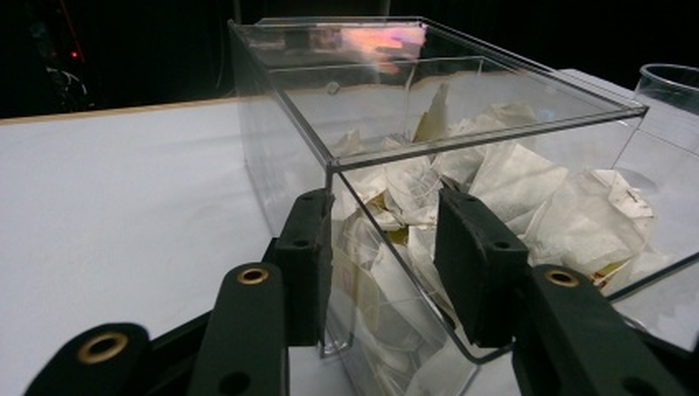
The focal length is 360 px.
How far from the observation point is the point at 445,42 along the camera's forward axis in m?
0.266

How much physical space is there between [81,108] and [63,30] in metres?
0.358

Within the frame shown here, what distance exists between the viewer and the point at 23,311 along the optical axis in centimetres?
18.1

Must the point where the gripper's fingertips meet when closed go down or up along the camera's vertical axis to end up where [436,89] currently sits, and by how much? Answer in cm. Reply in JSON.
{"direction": "up", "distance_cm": 9.2}

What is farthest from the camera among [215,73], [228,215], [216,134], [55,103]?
[215,73]

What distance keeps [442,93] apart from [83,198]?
0.888ft

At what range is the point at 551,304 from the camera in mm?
60

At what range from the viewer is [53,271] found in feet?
0.660

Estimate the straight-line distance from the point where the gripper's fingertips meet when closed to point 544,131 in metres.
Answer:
0.071

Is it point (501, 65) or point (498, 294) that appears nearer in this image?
point (498, 294)

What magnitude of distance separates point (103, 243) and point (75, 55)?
1.800 meters

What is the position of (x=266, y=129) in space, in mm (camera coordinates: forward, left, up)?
(189, 44, 36)

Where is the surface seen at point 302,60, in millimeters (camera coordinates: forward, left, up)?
(259, 34, 100)

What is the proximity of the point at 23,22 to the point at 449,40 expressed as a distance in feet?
4.345

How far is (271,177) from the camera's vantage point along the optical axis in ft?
0.662

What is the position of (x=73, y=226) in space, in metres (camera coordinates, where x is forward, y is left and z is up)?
(0.230, 0.179, -0.018)

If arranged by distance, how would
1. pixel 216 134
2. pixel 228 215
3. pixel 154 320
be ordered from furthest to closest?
pixel 216 134 → pixel 228 215 → pixel 154 320

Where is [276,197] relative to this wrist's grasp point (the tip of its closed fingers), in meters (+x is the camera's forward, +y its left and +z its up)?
(0.086, 0.050, 0.008)

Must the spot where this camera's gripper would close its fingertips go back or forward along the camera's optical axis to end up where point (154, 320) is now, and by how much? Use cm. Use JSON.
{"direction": "forward", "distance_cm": 6.8}

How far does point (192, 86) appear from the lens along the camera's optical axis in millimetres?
1565

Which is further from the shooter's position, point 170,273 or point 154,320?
point 170,273

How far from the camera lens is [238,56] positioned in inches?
8.93

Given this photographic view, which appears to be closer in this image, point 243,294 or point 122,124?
point 243,294

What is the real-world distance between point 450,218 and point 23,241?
25.8 centimetres

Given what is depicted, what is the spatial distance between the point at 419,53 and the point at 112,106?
71.25 inches

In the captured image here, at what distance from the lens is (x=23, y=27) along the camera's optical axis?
102.9 cm

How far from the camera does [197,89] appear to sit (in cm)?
157.1
